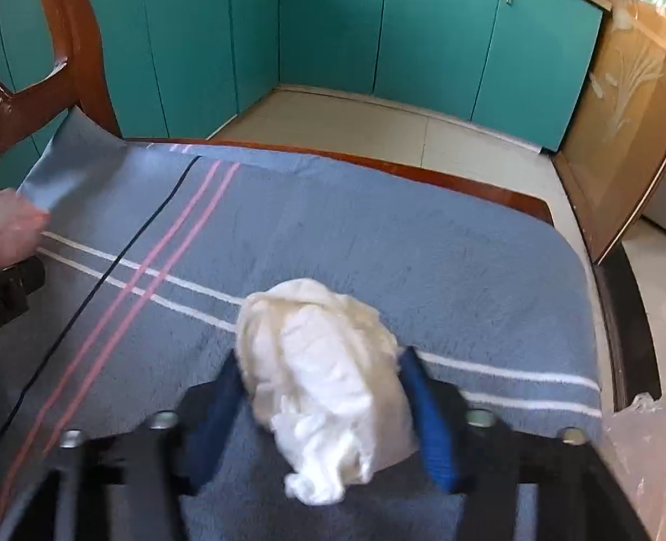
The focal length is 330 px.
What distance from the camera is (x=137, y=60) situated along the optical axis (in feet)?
1.865

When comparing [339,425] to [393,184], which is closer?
[339,425]

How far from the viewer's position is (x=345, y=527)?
88mm

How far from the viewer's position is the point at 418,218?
175 mm

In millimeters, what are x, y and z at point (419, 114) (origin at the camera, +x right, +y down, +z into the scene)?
(369, -662, 1275)

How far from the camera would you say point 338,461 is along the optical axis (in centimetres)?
7.5

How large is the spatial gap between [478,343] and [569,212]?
3.893 feet

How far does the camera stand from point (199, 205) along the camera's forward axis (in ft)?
0.598

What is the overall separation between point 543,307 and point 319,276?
0.372ft

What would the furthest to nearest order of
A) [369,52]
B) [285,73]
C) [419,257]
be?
1. [285,73]
2. [369,52]
3. [419,257]

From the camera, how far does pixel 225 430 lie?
0.083 metres

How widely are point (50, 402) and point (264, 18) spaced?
53.28 inches

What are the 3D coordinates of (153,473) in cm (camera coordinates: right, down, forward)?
(-3.7, 4.3, 5.3)

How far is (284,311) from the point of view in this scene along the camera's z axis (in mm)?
99

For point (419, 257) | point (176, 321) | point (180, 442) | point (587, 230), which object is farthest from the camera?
point (587, 230)

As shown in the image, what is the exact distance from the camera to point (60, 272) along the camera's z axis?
0.151 meters

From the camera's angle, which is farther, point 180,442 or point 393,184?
point 393,184

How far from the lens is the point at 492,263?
0.158 metres

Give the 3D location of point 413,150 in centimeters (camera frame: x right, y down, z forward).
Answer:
(28.2, -41.9, 109.2)

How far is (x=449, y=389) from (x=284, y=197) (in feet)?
0.445

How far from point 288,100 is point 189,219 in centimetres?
130.5

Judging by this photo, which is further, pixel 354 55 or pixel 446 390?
pixel 354 55

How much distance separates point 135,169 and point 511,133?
1.429 metres
